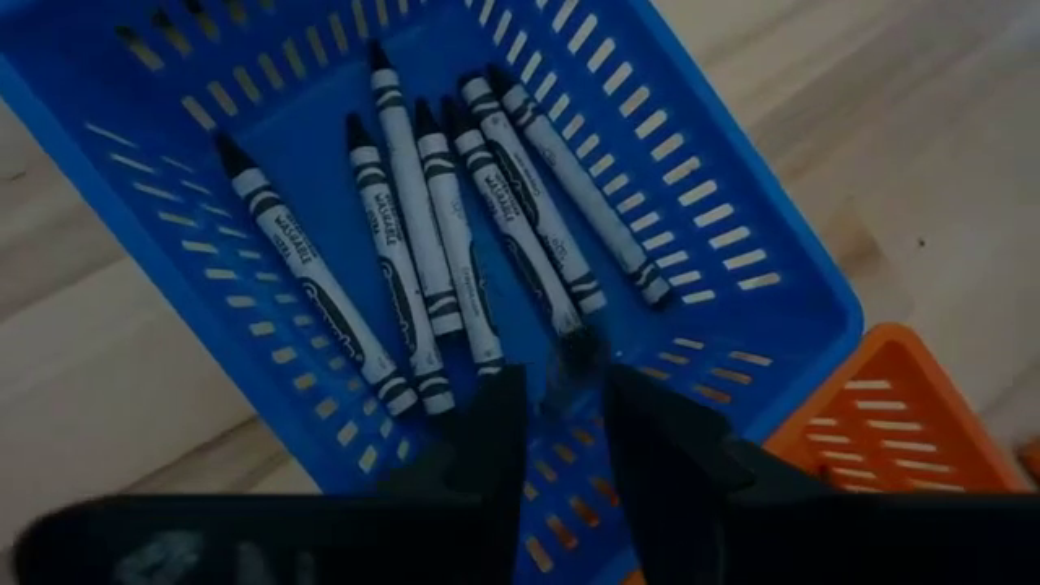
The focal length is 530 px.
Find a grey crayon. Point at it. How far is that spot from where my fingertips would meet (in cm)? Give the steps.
Where the fingertips would meet: pixel (572, 389), depth: about 11.0 cm
Grey crayon: pixel (272, 216), depth: about 14.1 cm
Ahead = object depth - fingertip depth = 14.1 - 11.0 = 3.1 cm
Right of the fingertips: about -7.8 cm
Down from the fingertips: about -4.1 cm
Straight-line distance = sqrt(ahead^2 + right^2 + down^2) = sqrt(3.1^2 + (-7.8)^2 + (-4.1)^2) = 9.3 cm
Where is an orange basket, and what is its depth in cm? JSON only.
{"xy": [886, 433], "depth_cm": 14.6}
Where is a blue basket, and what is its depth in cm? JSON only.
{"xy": [132, 72], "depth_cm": 11.2}
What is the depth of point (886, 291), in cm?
19.5
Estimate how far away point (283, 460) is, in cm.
14.6
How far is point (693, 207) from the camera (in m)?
0.14
